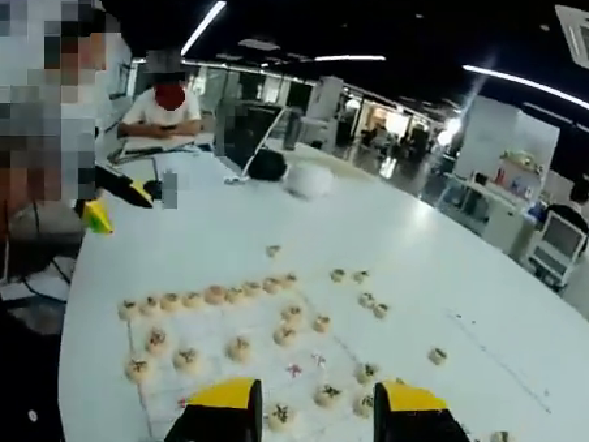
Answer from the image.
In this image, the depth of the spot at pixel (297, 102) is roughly 5.810 m.
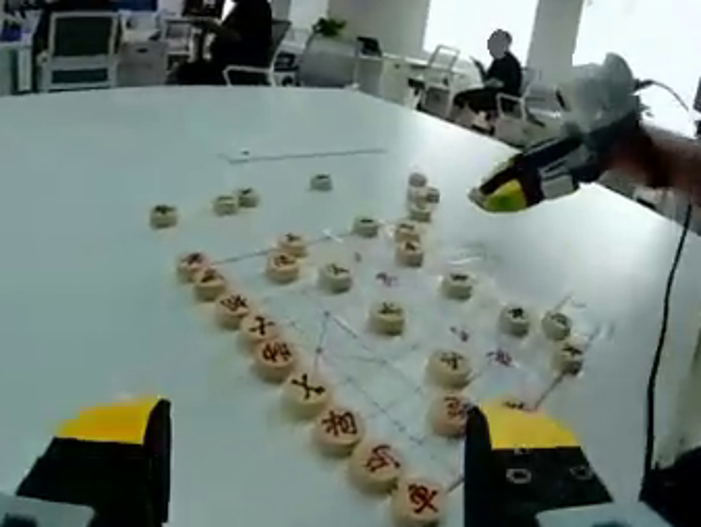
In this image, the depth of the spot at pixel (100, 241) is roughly 0.334 m.
